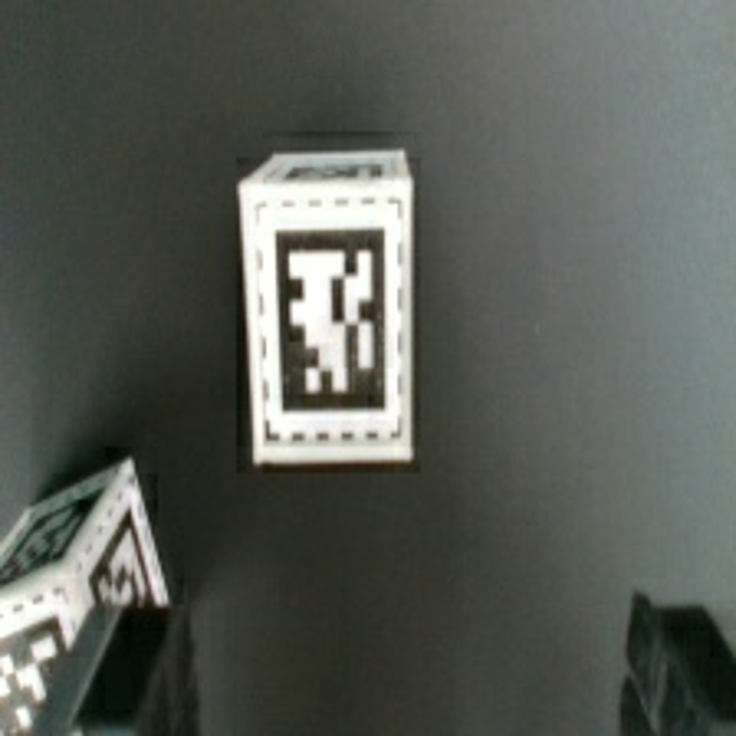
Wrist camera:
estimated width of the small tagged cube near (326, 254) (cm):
3.0
